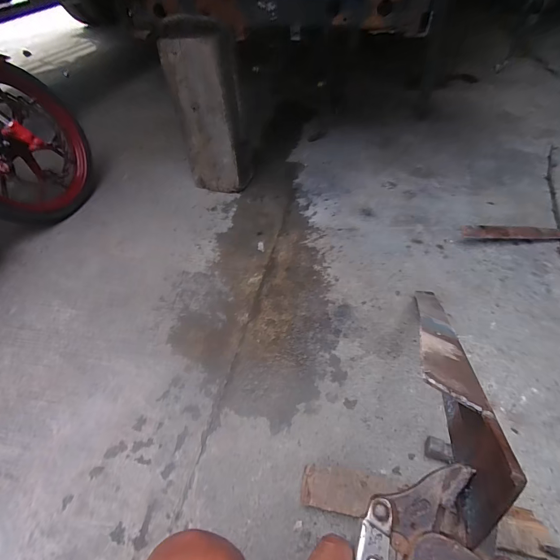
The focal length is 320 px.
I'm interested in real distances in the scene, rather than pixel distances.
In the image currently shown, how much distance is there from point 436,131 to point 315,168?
0.730 meters

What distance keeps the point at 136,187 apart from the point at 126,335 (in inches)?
31.13

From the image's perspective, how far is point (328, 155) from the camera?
1.482 m

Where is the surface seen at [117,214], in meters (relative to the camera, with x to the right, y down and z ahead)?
(-0.634, -0.253, 1.236)

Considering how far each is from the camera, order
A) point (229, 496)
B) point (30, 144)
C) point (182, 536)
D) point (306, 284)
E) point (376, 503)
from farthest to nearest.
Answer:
point (30, 144) → point (306, 284) → point (229, 496) → point (182, 536) → point (376, 503)

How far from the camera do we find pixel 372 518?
0.649ft

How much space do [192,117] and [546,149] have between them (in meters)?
1.480

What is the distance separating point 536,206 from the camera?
112.8 centimetres

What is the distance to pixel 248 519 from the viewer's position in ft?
1.888

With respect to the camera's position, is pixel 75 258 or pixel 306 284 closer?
pixel 306 284

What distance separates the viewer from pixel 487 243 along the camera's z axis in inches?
39.58

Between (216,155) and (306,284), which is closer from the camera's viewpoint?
(306,284)

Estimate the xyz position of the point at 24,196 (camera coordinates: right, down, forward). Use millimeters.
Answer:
(-895, -293, 1114)

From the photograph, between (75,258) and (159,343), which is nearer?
(159,343)

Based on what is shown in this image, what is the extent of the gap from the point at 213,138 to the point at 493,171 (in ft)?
3.816

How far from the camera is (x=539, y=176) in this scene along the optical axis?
1.242 meters

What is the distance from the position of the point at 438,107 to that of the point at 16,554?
2238 mm

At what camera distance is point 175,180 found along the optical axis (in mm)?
1409

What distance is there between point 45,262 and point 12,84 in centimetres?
61.7

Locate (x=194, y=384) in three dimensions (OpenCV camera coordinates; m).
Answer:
(-0.203, 0.249, 0.754)

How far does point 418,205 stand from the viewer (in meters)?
1.166

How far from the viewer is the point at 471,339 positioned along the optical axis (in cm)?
81.2

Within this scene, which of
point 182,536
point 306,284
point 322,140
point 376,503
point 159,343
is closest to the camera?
point 376,503
